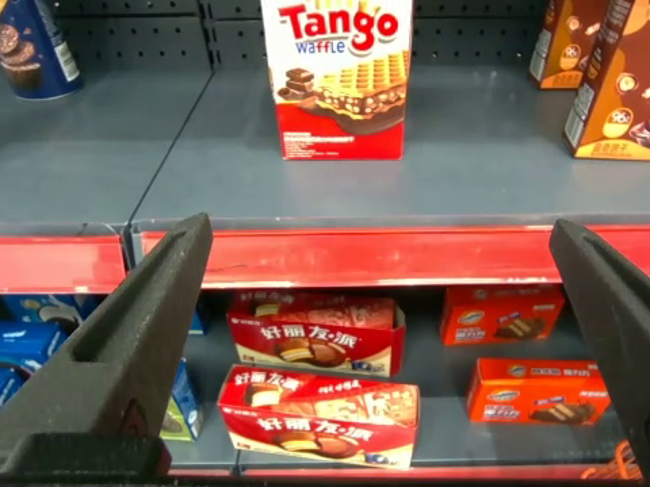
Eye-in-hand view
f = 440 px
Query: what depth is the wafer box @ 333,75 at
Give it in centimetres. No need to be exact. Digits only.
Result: 35
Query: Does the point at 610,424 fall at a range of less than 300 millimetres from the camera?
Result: No
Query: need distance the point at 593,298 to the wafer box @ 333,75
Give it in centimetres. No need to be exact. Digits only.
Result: 29
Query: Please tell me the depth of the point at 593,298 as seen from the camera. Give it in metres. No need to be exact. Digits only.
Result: 0.10
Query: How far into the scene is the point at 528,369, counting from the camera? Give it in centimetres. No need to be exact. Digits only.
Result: 57
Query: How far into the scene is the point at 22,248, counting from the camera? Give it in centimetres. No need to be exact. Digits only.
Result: 35
